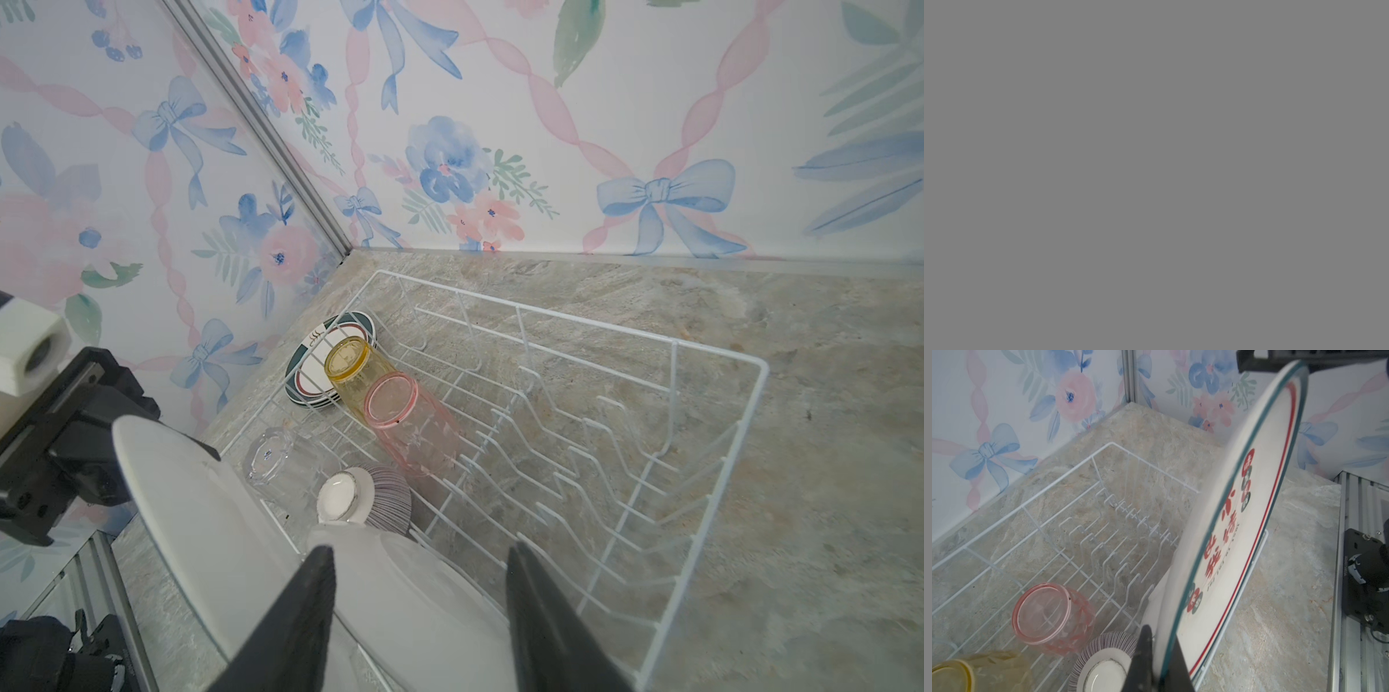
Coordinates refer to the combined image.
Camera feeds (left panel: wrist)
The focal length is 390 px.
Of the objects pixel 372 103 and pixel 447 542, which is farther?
pixel 372 103

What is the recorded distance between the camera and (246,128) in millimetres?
735

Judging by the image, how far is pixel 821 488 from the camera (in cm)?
32.8

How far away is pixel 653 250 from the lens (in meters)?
0.553

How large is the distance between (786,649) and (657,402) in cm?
19.1

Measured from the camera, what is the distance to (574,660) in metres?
0.069

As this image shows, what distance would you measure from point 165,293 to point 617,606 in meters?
0.805

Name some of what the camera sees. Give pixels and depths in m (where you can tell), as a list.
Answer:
- dish rack [587, 419]: 0.424 m
- yellow tumbler [352, 364]: 0.453 m
- clear tumbler [280, 462]
- ribbed bowl [369, 497]: 0.387 m
- pink tumbler [410, 419]: 0.383 m

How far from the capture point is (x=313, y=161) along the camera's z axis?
77.2 centimetres

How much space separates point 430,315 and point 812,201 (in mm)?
461

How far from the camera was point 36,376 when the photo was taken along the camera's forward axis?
0.166 meters

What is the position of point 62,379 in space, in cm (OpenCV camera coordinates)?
(-24.2, 1.9, 21.0)

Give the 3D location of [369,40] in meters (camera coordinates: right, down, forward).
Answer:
(-0.129, -0.394, 0.523)

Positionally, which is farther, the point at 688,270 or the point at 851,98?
the point at 688,270

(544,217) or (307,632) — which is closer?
(307,632)

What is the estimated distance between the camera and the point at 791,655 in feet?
0.914

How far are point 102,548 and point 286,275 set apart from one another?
0.577m

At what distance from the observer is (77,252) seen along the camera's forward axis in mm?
555
